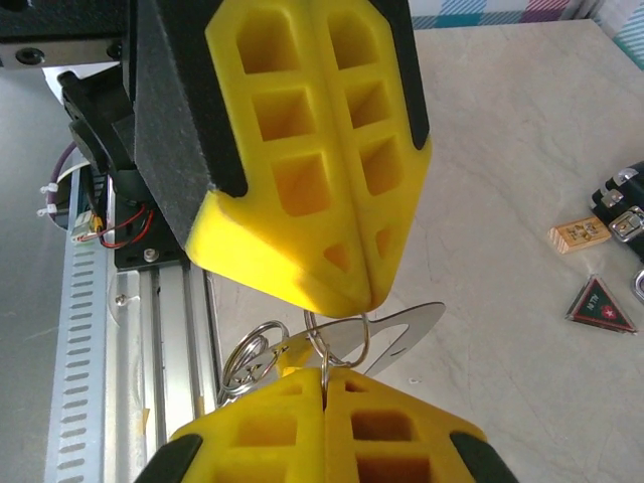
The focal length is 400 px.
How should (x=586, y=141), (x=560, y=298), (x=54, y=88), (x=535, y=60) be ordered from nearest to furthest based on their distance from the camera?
(x=54, y=88) < (x=560, y=298) < (x=586, y=141) < (x=535, y=60)

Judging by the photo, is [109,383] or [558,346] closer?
[109,383]

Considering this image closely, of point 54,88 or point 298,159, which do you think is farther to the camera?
point 54,88

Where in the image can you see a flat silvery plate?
(409, 329)

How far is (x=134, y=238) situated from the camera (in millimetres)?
387

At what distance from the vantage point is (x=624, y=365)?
0.38 metres

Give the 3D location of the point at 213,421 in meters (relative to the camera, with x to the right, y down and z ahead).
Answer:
(-0.018, 0.031, 0.068)

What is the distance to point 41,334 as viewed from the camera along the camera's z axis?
34.6 cm

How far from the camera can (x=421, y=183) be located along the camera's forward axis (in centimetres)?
8.4

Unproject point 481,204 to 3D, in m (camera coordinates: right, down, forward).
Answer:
(0.192, -0.045, 0.461)

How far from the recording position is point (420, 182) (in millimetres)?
83

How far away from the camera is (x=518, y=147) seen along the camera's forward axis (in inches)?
20.29

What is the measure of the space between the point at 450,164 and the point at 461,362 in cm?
24.5

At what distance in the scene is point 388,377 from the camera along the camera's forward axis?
1.159 feet

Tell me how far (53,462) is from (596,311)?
0.50 metres

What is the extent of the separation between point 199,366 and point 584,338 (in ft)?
1.21

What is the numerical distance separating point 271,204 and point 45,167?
48.3 centimetres

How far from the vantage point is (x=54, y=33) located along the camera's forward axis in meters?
0.08
